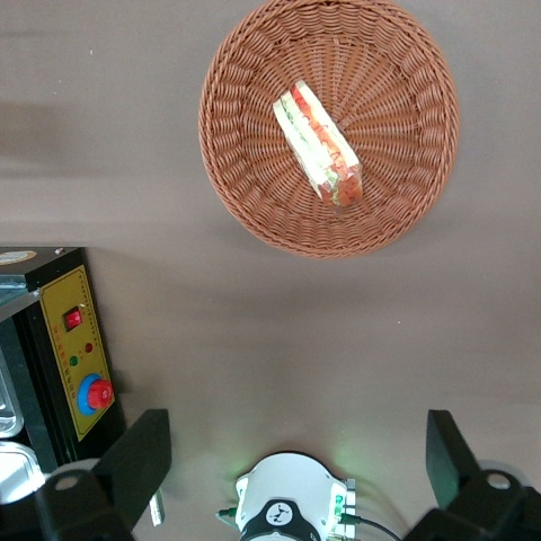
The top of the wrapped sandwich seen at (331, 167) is 133 millimetres above the work surface.
